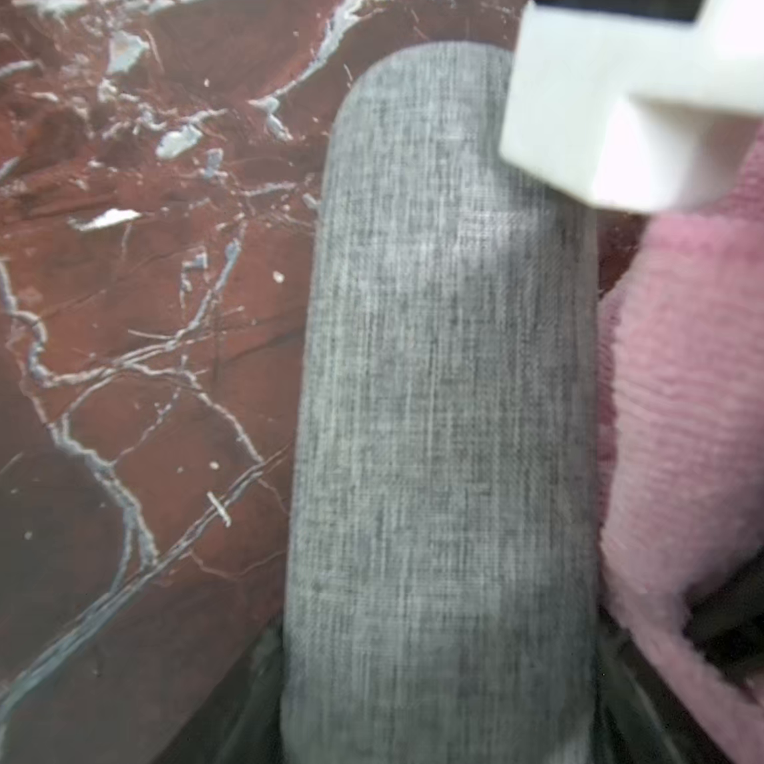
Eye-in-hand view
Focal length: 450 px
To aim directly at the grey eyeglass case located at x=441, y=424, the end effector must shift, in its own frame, up.
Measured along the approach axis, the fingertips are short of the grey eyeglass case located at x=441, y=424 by 1.1 cm.
